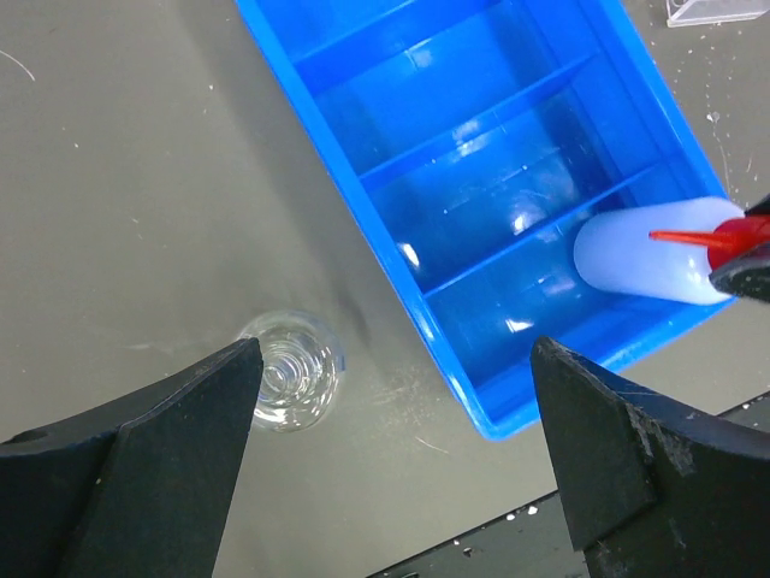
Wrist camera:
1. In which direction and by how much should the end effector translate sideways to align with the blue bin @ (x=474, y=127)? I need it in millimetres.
Right 56 millimetres.
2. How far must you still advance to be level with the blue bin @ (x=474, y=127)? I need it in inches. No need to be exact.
9 inches.
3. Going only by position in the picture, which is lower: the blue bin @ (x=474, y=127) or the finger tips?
The finger tips.
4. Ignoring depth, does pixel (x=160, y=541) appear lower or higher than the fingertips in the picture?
Lower.
